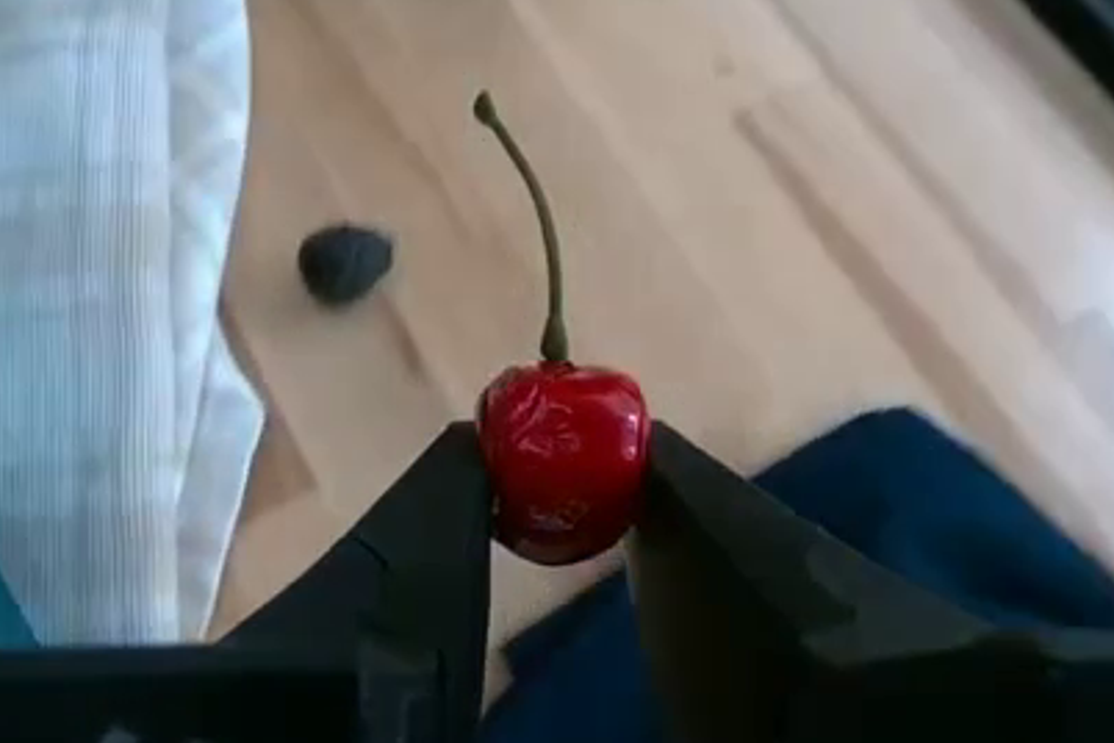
The camera sees the glossy red cherry seen at 566,450 at a depth of 9.5 centimeters.
The dark berry seen at 345,264 is roughly 2.7 centimeters across.
From the look of it, the dark berry seen at 345,264 is 25.6 centimeters from the camera.
Going straight from the dark berry seen at 345,264 to the glossy red cherry seen at 566,450 covers 17.0 centimeters.
